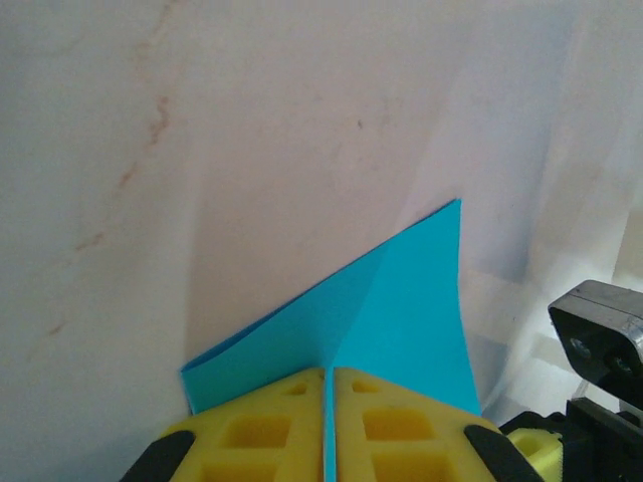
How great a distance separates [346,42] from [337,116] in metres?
0.01

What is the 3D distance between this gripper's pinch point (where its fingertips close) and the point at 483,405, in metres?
0.15

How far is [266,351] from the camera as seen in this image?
3.16 inches

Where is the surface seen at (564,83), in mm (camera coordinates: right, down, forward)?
(109, -71, 177)

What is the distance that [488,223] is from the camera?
151 millimetres

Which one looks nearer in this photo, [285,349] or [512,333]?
[285,349]

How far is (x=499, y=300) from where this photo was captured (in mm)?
184

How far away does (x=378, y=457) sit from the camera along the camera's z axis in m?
0.06

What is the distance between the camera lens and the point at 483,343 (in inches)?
7.16

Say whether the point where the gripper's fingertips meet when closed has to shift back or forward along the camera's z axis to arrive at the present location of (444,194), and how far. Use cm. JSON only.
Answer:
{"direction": "forward", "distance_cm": 2.6}

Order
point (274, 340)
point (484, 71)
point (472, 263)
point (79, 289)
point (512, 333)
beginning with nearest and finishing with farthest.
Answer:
point (79, 289) < point (274, 340) < point (484, 71) < point (472, 263) < point (512, 333)

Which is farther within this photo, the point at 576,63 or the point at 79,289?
the point at 576,63

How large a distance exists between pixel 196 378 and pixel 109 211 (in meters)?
0.03

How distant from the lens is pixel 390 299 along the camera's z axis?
0.11 metres

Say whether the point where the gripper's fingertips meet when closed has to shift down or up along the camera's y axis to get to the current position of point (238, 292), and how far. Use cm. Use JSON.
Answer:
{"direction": "up", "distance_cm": 2.5}

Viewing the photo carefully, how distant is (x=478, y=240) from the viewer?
0.485 ft

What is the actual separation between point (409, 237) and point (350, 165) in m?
0.03

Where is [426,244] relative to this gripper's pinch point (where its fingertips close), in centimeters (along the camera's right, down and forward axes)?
(2.9, -3.4, 2.2)

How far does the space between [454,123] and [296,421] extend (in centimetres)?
9.0

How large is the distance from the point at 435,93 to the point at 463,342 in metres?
0.09

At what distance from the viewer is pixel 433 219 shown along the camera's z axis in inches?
4.57

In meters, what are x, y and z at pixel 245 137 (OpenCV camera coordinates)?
(-0.013, -0.017, 0.065)

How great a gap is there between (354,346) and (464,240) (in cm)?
6.3

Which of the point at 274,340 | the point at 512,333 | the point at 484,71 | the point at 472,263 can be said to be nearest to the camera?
the point at 274,340

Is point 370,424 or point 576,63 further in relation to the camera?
point 576,63

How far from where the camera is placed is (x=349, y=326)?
9.7cm

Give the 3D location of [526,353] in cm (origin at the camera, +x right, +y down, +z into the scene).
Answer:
(13.2, 7.3, 25.2)
